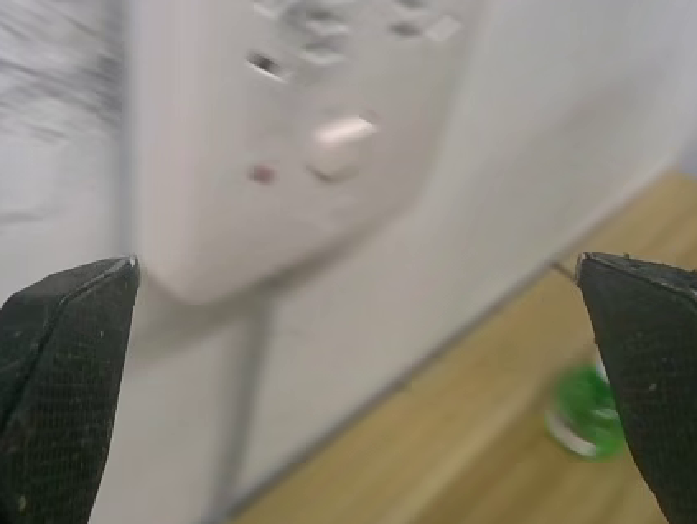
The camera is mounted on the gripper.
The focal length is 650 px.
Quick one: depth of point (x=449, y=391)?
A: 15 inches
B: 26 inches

A

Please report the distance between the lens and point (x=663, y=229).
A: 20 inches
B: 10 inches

A

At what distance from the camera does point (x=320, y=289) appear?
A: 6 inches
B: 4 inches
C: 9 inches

C

